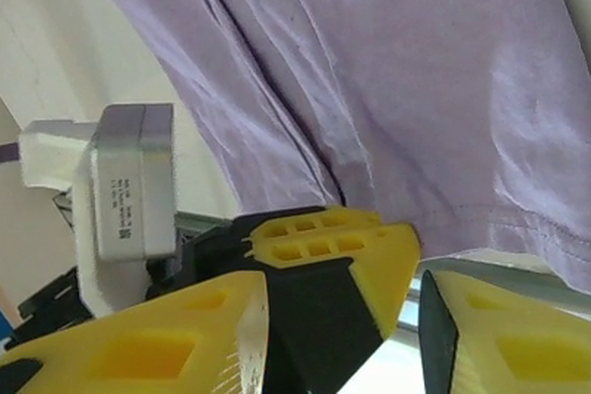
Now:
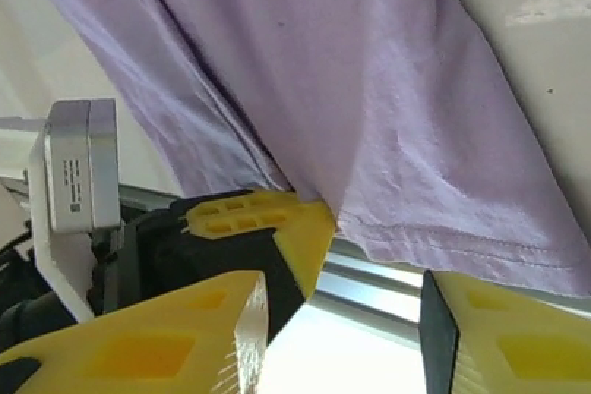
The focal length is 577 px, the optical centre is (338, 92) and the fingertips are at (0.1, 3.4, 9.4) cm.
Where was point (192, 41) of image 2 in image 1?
[259, 56]
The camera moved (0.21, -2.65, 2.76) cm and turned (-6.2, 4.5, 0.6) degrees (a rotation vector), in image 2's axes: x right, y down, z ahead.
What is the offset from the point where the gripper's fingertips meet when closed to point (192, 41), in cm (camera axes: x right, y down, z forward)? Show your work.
In image 1: (259, 56)
Lens distortion: small
Without the rotation = (259, 56) rotated by (6.2, -4.5, -0.6) degrees = (210, -7)
Parallax in y = -7 − 41 = -48 px
Pixels from centre = -7 − 92 = -99 px
Depth = (focal length × move down − pixels from centre × move ahead) / parallax = (577 × (-2.65) − (-99) × 2.76) / (-48) = (-1529.05 − (-273.24)) / (-48) = -1255.81 / (-48) = 26.2 cm
Right of the camera = (x − centre x) × depth / focal length = (192 − 338) × 26.2 / 577 = -6.6 cm
Down from the camera = (y − centre y) × depth / focal length = (41 − 92) × 26.2 / 577 = -2.3 cm
From the fingertips = (right, down, depth) − fingertips = (-6.6, -2.3, 26.2) − (0.1, 3.4, 9.4) = (-6.7, -5.7, 16.8) cm
Between the fingers? no
